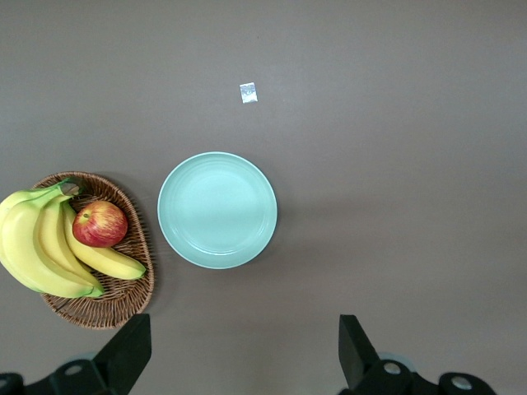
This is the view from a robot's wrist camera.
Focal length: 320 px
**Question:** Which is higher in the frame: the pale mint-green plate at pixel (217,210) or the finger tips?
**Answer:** the pale mint-green plate at pixel (217,210)

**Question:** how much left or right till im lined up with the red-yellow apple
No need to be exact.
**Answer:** 240mm left

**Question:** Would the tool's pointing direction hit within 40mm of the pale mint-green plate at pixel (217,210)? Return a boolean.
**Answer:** false

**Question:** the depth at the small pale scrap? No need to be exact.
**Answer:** 516mm

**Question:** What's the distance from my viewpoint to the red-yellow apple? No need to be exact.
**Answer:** 478mm

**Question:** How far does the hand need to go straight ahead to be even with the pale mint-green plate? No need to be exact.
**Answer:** 384mm

